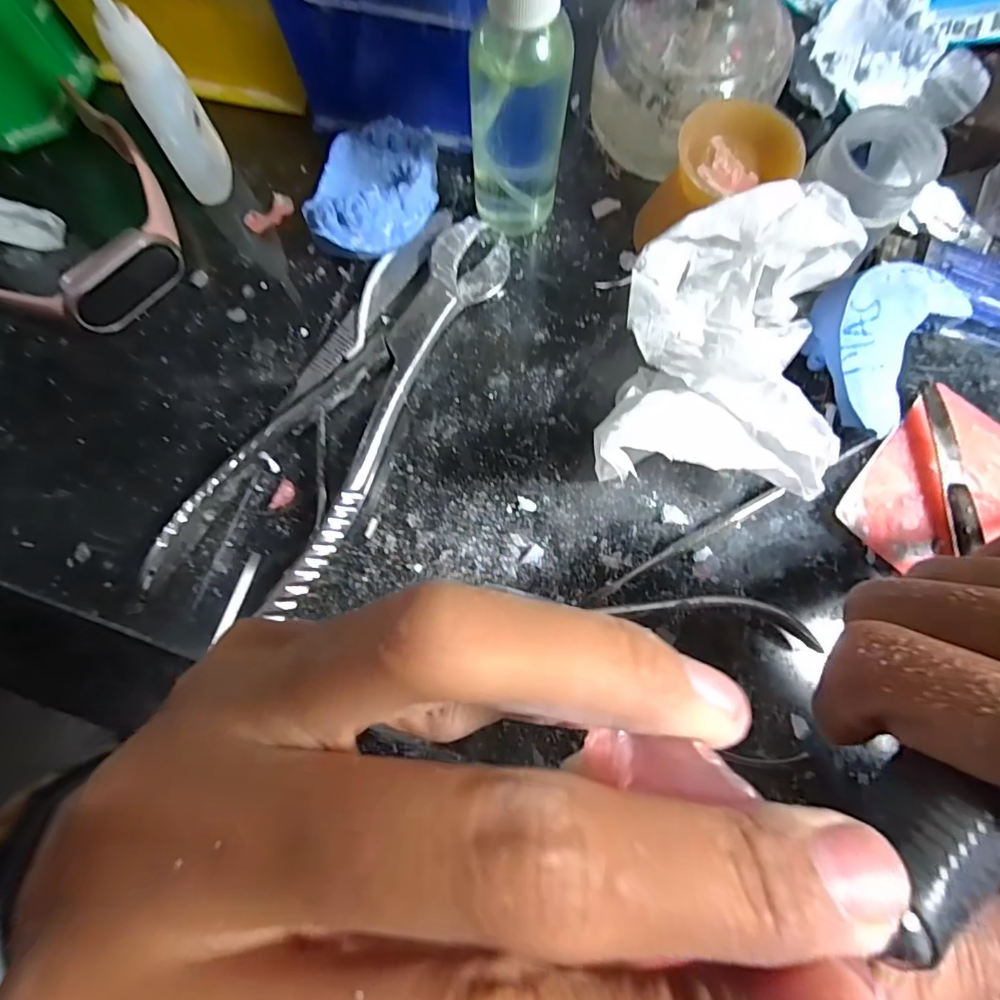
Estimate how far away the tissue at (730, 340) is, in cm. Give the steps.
Edges: (806, 183), (806, 501)
True size ~ 11.5 cm
Size in the image = 501 - 183 = 318 px
Focal length ~ 510 px
Distance from the camera = focal length * true size / size in the image = 510 * 11.5 / 318 = 18.4 cm
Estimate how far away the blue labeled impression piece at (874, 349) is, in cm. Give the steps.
Edges: (943, 274), (843, 425)
True size ~ 7.0 cm
Size in the image = sqrt((943 - 843)**2 + (425 - 274)**2) = 181 px
Distance from the camera = focal length * true size / size in the image = 510 * 7.0 / 181 = 19.7 cm
